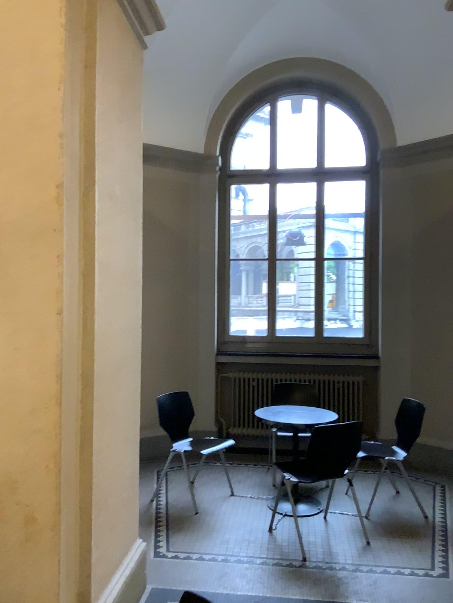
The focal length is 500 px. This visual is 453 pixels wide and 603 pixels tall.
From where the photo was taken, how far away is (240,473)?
4613mm

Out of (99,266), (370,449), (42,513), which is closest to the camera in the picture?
(42,513)

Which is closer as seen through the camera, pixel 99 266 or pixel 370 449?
pixel 99 266

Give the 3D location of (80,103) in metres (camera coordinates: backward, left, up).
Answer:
(-2.09, 0.61, 0.82)

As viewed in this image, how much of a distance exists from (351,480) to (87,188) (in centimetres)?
349

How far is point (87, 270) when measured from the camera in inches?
83.2

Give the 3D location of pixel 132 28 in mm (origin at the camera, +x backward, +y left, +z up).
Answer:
(-2578, 489, 1396)

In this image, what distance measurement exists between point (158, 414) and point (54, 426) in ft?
8.15

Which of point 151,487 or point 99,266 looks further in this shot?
point 151,487

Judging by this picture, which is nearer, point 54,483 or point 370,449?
point 54,483

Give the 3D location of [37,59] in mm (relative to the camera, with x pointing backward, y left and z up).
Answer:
(-1929, 729, 927)

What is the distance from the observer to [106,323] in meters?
2.28

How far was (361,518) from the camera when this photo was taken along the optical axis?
3.67 m

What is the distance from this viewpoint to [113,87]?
234 cm

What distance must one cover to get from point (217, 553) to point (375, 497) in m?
1.53

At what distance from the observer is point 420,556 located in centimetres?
316

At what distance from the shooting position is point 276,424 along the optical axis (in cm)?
381

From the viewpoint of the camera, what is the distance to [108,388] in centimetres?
232

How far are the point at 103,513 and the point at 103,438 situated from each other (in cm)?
35

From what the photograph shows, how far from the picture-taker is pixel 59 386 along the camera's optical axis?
192 centimetres

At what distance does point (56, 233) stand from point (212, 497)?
289 centimetres

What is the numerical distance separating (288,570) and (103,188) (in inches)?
94.1

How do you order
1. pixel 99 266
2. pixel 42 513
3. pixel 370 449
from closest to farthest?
pixel 42 513
pixel 99 266
pixel 370 449
